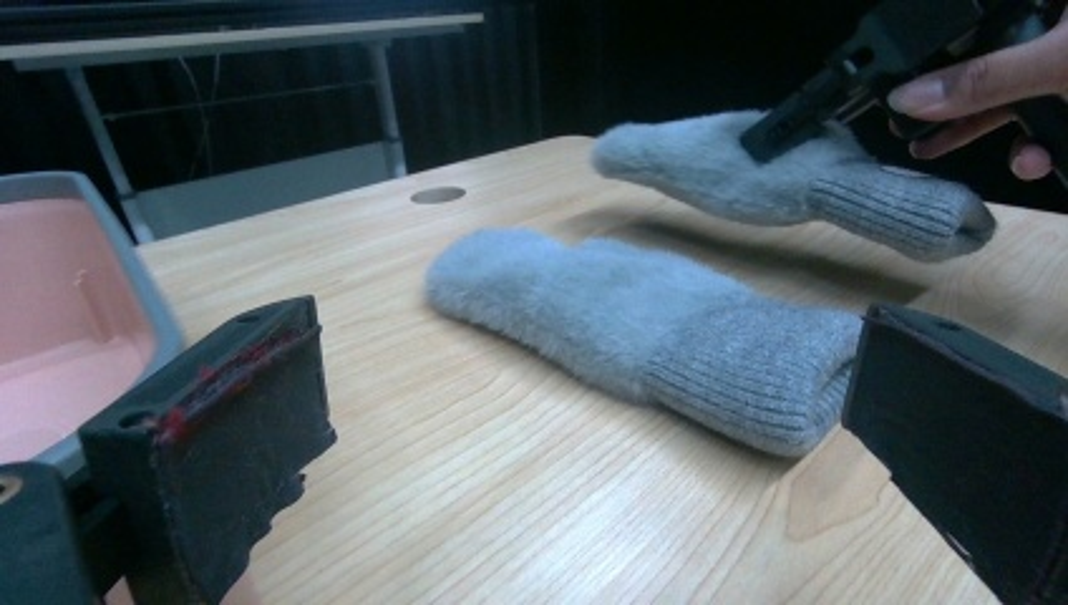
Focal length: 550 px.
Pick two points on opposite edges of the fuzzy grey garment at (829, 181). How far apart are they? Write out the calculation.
Physical size ≈ 20.4 cm
Edge pixels: (604, 134), (994, 216)
Apparent size = sqrt((994 - 604)^2 + (216 - 134)^2) = 399 px
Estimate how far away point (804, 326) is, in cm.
18.8
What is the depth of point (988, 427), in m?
0.066
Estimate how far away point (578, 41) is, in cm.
139.7
